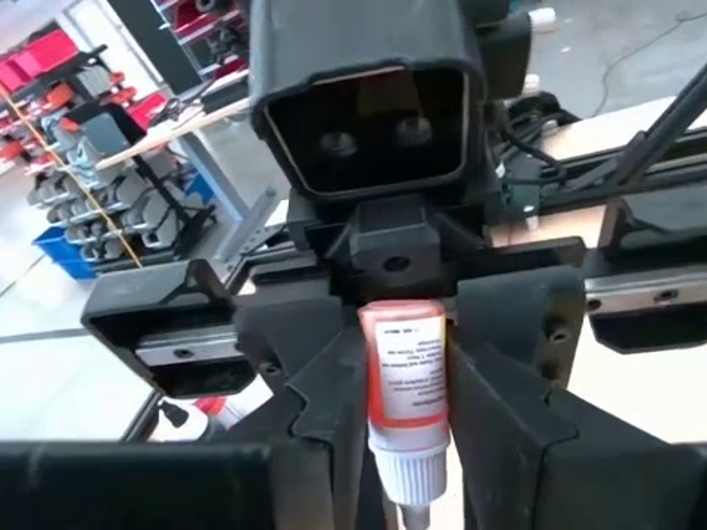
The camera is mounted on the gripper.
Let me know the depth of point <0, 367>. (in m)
~3.053 meters
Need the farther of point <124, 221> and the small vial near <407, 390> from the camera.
Point <124, 221>
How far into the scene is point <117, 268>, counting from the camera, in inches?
~128.5 inches
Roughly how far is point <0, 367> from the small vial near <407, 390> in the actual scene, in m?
~3.773 meters
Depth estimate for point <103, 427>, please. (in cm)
~210.6 centimeters
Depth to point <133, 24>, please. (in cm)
~472.3 centimeters
